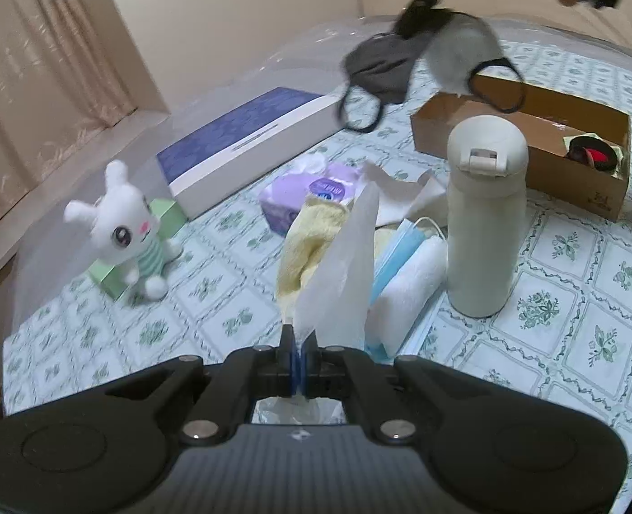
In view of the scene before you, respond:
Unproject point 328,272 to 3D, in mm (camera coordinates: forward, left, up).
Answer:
(157, -6, -7)

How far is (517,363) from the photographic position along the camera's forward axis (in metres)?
0.255

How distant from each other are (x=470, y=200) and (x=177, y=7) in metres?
1.351

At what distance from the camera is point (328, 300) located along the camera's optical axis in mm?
151

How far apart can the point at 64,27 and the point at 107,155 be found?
0.952m

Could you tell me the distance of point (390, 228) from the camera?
34.5 centimetres

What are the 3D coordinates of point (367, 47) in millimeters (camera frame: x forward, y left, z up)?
(259, -48, 187)

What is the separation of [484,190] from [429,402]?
0.179 meters

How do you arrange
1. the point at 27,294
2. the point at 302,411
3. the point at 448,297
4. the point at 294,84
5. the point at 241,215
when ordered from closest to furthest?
the point at 302,411
the point at 448,297
the point at 241,215
the point at 27,294
the point at 294,84

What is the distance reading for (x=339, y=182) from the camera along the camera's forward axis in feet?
1.276

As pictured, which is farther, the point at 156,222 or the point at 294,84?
the point at 294,84

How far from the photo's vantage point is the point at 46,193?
1.185m

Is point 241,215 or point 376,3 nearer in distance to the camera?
point 241,215

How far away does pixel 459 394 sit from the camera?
0.077m

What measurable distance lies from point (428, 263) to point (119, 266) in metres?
0.384

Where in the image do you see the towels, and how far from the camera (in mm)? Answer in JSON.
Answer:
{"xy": [404, 290], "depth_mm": 287}

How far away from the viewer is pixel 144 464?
4.6 centimetres

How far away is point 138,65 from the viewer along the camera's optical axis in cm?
106.0

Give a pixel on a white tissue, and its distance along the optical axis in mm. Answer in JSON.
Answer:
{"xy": [340, 275], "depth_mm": 157}
